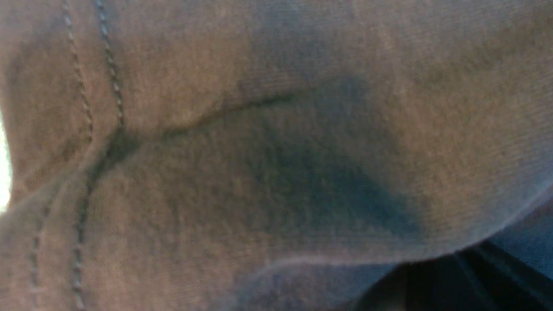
Question: Quick one: depth of pixel 212,41? Don't use digits.
Answer: nine centimetres

Question: Distance of pixel 425,49 from the lens? Don't use digits.
Answer: nine centimetres

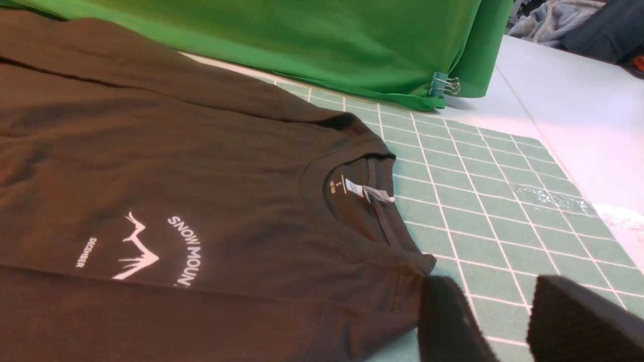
Question: Quick one: depth of pixel 208,66? Don't use digits.
Answer: fifty-nine centimetres

Question: Distance of pixel 97,170 from the lens? Don't use digits.
Answer: thirty-seven centimetres

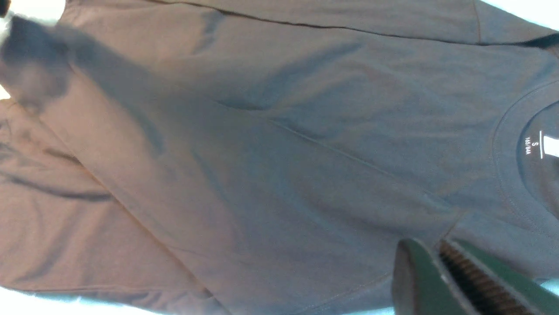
Question: Quick one: depth of pixel 411,46? Don't use digits.
Answer: forty-seven centimetres

Question: Distance of pixel 437,18 from the lens? Don't use digits.
Answer: forty-eight centimetres

